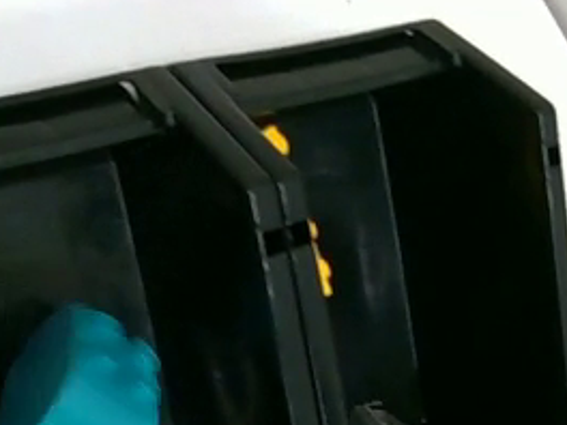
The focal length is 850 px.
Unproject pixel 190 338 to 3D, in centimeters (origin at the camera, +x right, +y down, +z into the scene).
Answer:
(-3.2, 4.2, 28.0)

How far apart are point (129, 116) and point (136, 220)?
0.05 meters

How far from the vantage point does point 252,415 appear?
25.9 cm

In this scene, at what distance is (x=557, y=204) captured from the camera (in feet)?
1.02

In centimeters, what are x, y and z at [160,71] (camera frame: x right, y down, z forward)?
(-3.9, -4.3, 26.8)

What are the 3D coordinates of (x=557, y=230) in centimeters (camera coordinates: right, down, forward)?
(9.5, 0.7, 31.2)

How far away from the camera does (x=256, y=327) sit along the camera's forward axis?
246mm

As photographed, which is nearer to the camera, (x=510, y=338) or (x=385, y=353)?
(x=510, y=338)

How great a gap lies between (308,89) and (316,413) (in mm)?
108

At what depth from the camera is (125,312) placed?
0.29m

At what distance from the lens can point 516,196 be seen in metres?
0.32

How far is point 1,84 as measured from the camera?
0.896 ft

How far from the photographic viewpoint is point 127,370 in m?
0.25

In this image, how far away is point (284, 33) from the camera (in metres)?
0.34

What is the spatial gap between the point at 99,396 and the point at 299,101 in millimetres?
117

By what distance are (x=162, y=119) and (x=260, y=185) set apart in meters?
0.04

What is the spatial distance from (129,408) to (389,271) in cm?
15.4

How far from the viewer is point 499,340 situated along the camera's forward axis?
0.34 meters
